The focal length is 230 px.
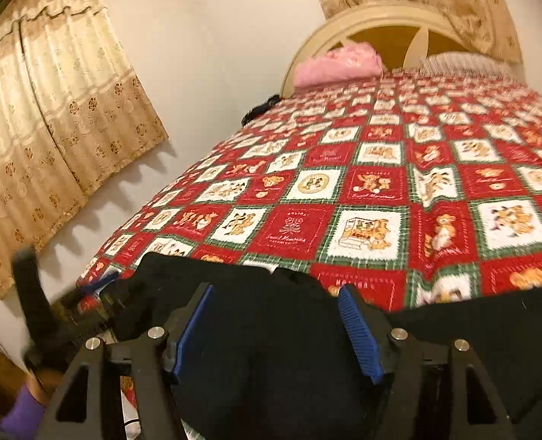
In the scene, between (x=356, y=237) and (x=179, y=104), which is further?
(x=179, y=104)

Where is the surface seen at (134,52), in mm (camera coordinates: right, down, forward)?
(-1071, -1312, 1238)

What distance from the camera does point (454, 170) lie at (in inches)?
9.19

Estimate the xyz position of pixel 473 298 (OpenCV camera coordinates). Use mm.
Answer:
(138, 53, 108)

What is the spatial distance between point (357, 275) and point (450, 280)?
80mm

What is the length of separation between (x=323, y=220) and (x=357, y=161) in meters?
0.148

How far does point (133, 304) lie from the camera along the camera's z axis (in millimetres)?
222

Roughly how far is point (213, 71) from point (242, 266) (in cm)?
231.4

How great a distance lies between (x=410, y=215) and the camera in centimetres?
21.3

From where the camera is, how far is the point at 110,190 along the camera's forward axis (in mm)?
1269

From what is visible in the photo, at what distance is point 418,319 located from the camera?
12.0 cm

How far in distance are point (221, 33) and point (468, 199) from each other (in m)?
2.507

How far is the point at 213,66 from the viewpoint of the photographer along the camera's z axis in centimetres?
191.1

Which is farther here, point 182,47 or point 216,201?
point 182,47

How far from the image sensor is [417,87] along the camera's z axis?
0.707 meters

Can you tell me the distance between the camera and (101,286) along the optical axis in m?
0.233

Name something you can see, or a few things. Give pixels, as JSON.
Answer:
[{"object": "pants", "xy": [273, 343]}]

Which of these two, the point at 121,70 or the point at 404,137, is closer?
the point at 404,137
